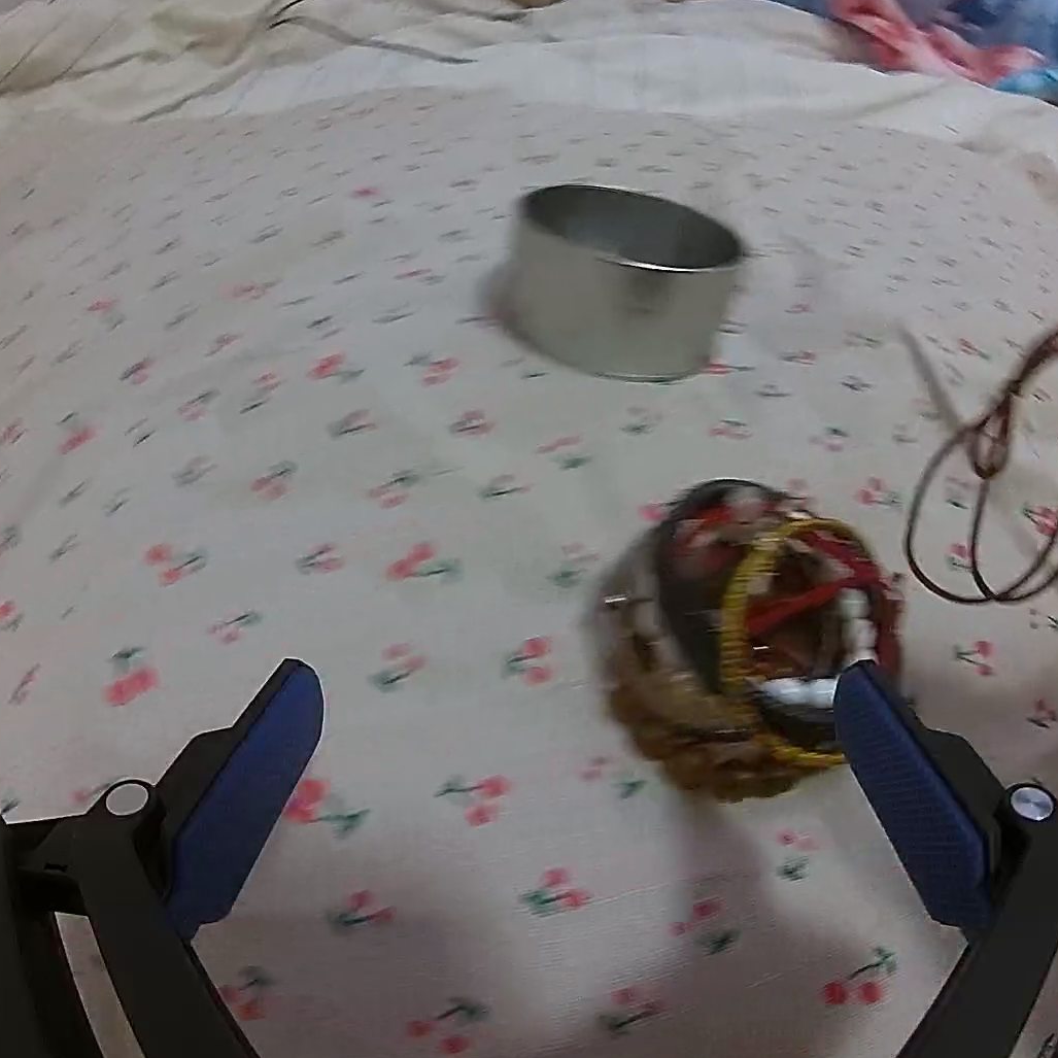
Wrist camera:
For the round metal tin, the width is 9.1 cm.
The round metal tin lies at roughly 22.1 cm from the camera.
